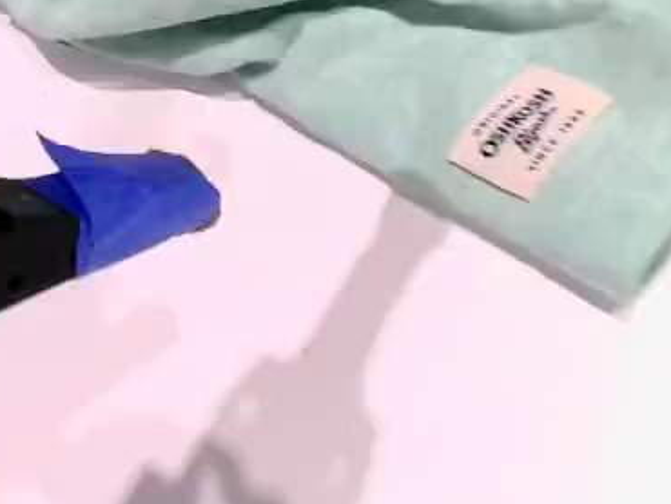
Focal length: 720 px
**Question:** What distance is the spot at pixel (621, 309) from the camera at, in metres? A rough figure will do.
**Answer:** 0.12 m

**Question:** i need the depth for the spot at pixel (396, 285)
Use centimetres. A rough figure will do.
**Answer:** 14 cm

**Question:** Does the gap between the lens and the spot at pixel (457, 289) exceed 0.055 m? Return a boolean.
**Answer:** True

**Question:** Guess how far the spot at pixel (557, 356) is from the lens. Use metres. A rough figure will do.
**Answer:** 0.13 m

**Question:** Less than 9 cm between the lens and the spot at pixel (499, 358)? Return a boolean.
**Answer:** False

